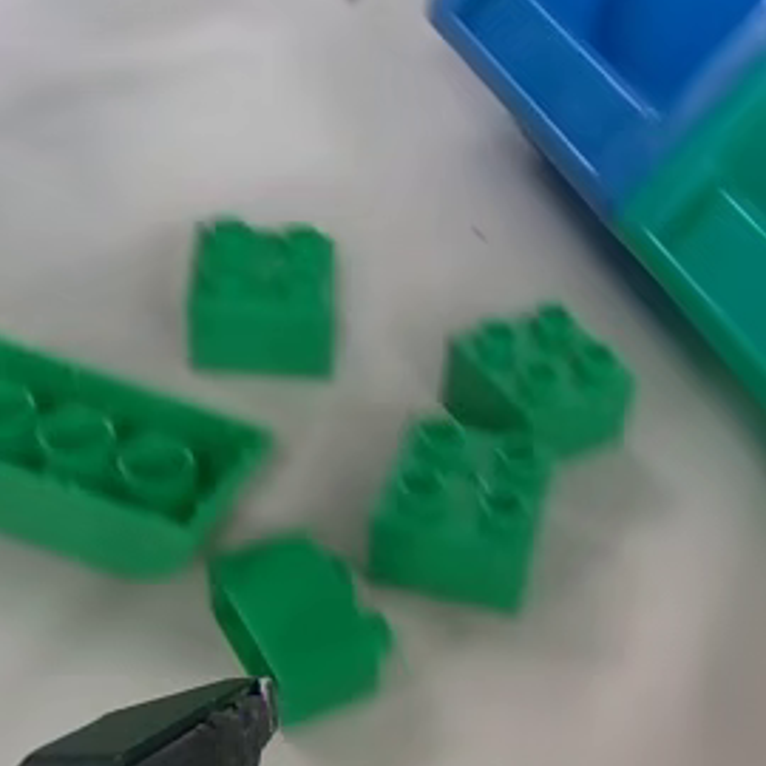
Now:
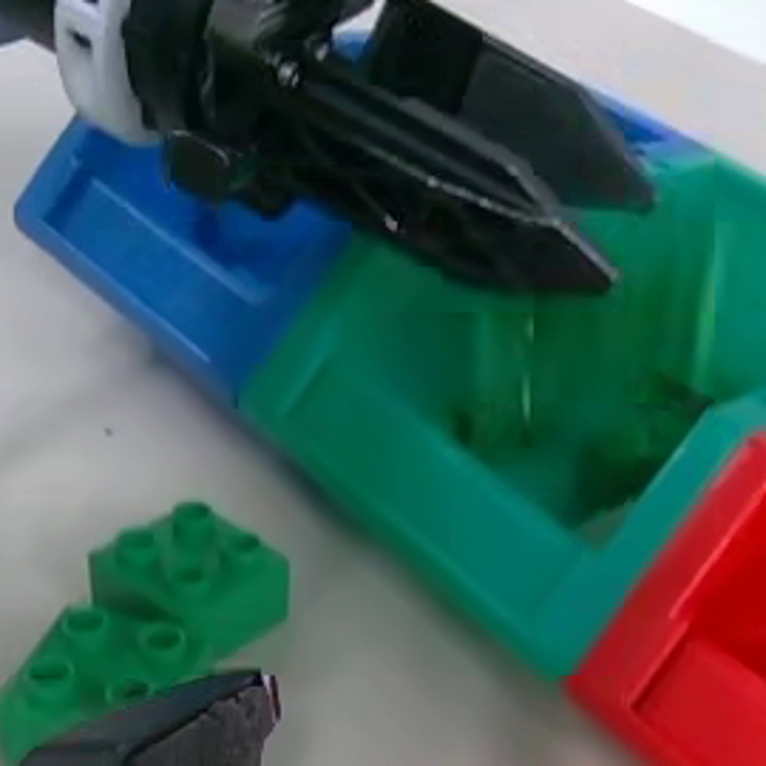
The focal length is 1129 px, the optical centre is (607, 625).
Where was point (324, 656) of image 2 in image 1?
[656, 486]
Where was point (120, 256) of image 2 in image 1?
[524, 55]
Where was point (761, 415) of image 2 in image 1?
out of view
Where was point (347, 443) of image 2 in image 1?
[721, 271]
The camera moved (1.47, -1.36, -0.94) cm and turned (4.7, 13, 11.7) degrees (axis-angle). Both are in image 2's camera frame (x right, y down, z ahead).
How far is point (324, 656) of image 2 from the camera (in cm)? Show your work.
Same point in image 1: (656, 486)
Lens distortion: small
Corrected for the turn = (656, 486) rotated by (-4.7, -13, -11.7) degrees = (379, 597)
Shift in y = 597 − 656 = -59 px
Pixels from centre = 597 − 625 = -28 px
Depth = (focal length × move down − pixels from centre × move ahead) ÷ shift = (1129 × (-1.36) − (-28) × (-0.94)) ÷ (-59) = (-1535.44 − 26.32) ÷ (-59) = -1561.76 ÷ (-59) = 26.5 cm
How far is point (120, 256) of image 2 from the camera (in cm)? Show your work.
Same point in image 1: (524, 55)
Lens distortion: small
Corrected for the turn = (524, 55) rotated by (-4.7, -13, -11.7) degrees = (158, 194)
Shift in y = 194 − 256 = -62 px
Pixels from centre = 194 − 625 = -431 px
Depth = (focal length × move down − pixels from centre × move ahead) ÷ shift = (1129 × (-1.36) − (-431) × (-0.94)) ÷ (-62) = (-1535.44 − 405.14) ÷ (-62) = -1940.58 ÷ (-62) = 31.3 cm
